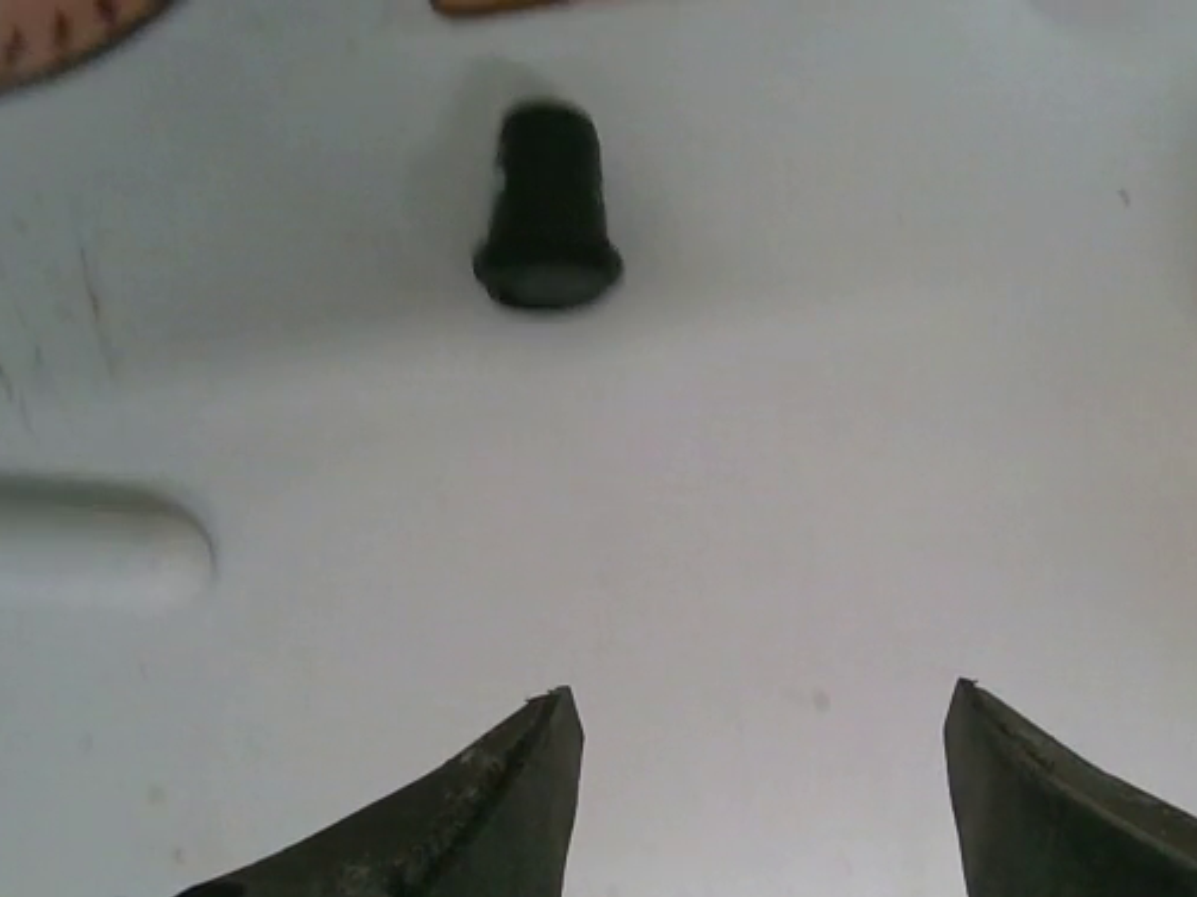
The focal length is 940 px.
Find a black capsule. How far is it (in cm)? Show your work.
Position in the image: (546, 260)
Edges: (548, 103), (548, 310)
Span in the image = 310 - 103 = 207 px
Physical span ≈ 4.8 cm
Distance = focal length * physical span / span in the image = 940 * 4.8 / 207 = 21.8 cm
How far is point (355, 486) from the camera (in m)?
0.24
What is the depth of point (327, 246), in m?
0.23
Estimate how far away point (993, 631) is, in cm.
27.5
